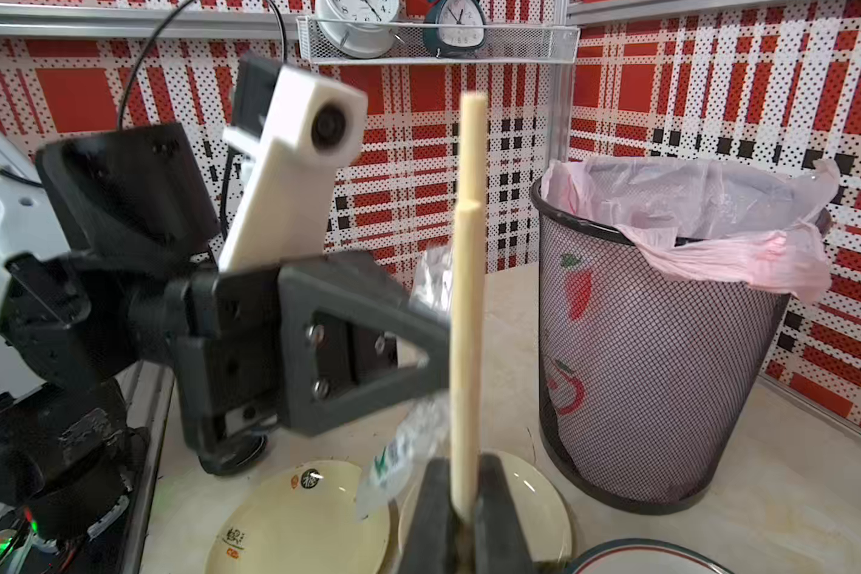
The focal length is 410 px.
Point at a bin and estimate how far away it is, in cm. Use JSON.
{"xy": [656, 346], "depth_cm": 32.1}
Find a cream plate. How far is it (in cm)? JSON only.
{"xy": [295, 559], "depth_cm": 35.3}
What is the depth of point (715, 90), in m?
0.583
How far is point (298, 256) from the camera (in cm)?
18.4
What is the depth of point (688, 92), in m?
0.617
